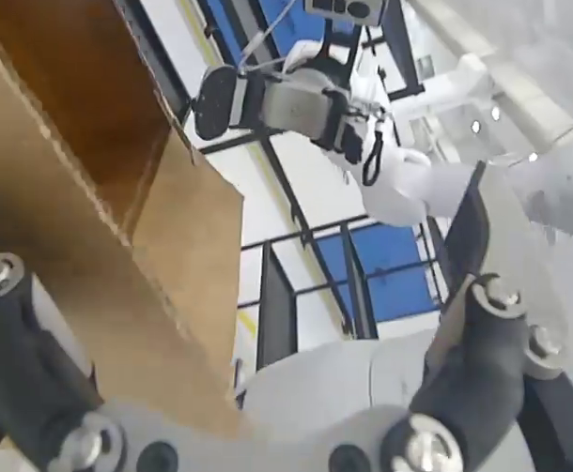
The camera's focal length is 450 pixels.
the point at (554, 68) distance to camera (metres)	4.55
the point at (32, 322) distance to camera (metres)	0.08
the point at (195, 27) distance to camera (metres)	2.97
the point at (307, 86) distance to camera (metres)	0.36
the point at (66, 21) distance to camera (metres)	0.30
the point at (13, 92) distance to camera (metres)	0.09
